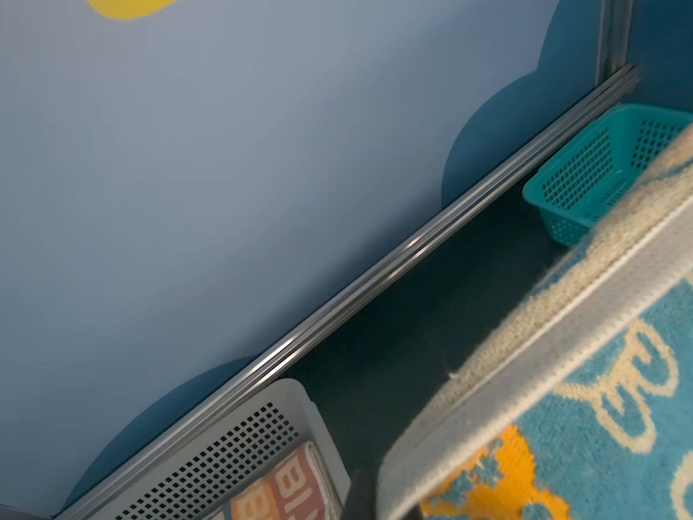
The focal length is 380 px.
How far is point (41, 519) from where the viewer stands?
59.8cm

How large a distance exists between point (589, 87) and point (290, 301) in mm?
678

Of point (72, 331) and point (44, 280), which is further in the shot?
point (72, 331)

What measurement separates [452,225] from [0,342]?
24.17 inches

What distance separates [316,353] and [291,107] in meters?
0.36

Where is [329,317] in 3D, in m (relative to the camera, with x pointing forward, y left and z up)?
(0.618, 0.025, -0.085)

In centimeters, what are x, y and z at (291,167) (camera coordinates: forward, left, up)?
(50.5, 7.1, 11.4)

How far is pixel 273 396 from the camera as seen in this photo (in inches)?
21.27

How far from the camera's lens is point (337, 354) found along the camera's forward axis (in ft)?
2.06

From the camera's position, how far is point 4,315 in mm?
445

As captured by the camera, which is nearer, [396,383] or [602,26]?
[396,383]

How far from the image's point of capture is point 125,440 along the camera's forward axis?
0.62m

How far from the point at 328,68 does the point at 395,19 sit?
10.5 centimetres

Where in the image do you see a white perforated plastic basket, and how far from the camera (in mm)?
(216, 460), 543 mm

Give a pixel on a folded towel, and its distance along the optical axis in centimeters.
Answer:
(262, 512), 48.5 centimeters

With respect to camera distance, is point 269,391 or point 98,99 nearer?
point 98,99

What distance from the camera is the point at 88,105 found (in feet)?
1.23

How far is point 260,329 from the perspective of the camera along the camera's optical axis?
0.63 meters

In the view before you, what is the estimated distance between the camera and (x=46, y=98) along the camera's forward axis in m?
0.36
